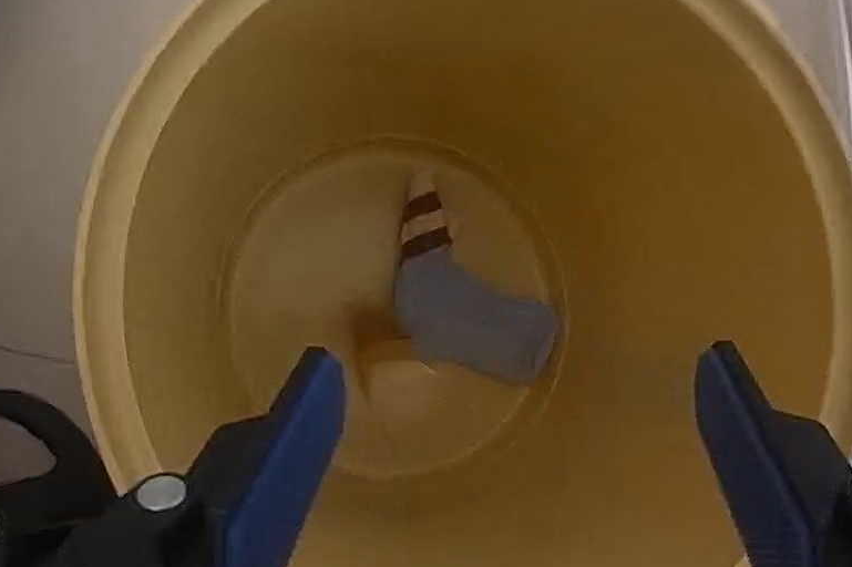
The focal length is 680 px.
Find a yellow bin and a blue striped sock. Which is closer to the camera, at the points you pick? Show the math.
Yellow bin: at (806, 156), depth ~ 26.9 cm
Blue striped sock: at (473, 306), depth ~ 44.7 cm
Depths: 26.9 < 44.7
Closer to the camera: yellow bin
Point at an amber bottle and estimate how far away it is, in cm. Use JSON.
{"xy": [376, 339], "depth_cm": 43.0}
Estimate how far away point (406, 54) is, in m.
0.328
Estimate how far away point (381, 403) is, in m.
0.423
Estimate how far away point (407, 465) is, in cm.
41.9
